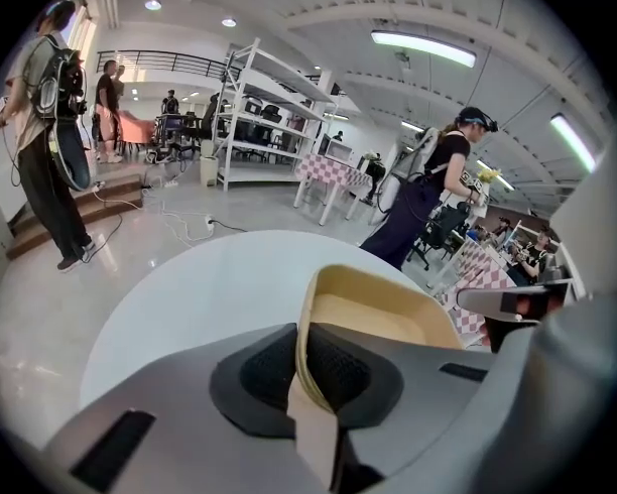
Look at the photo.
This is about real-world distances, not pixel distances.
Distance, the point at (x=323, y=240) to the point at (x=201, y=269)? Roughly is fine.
The point at (x=323, y=240) and the point at (x=201, y=269) are 0.2 metres apart.
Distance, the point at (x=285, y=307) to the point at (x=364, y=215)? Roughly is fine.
The point at (x=285, y=307) and the point at (x=364, y=215) are 3.2 metres apart.
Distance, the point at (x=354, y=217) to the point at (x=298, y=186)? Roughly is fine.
The point at (x=354, y=217) and the point at (x=298, y=186) are 1.4 metres apart.
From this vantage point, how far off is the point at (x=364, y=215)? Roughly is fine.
Measured from the camera, the point at (x=364, y=215) is 3.0 metres away.
